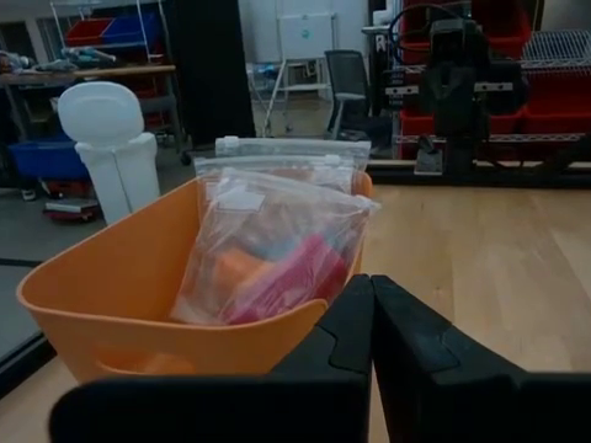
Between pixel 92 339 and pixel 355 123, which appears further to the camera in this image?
pixel 355 123

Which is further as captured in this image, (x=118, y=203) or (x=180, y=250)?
(x=118, y=203)

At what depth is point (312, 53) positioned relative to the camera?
196.15 inches

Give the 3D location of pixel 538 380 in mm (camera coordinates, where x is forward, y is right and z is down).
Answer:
(33, 22, 14)

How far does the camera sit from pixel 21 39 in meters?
5.220

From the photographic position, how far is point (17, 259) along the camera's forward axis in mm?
2474

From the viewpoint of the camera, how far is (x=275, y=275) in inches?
13.59

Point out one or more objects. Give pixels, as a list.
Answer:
- clear zip bag (272, 234)

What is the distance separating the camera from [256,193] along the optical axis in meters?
0.394

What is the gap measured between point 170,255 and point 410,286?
9.69 inches

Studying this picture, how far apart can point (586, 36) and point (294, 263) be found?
232.9cm

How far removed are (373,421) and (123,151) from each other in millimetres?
2617

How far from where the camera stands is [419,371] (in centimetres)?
6.2

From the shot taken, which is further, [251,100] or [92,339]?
[251,100]

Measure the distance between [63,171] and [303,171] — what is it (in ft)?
9.603

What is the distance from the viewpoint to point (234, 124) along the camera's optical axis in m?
4.919

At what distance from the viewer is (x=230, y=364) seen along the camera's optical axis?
20.2cm

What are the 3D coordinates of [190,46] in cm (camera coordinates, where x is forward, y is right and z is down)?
(448.2, -113.8, -191.4)
